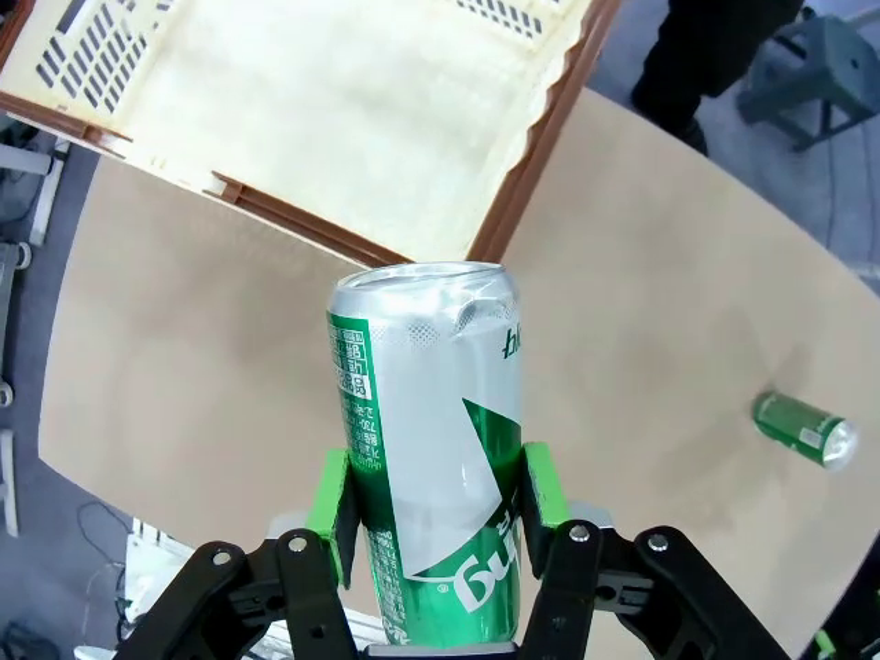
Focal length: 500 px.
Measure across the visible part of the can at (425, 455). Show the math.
Actual span ≈ 4.5 cm
Edge pixels: (350, 461), (520, 448)
Apparent span = √((520 - 350)² + (461 - 448)²) = 170 px
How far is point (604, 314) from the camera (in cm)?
45.9
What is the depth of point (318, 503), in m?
0.12
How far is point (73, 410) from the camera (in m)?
0.45
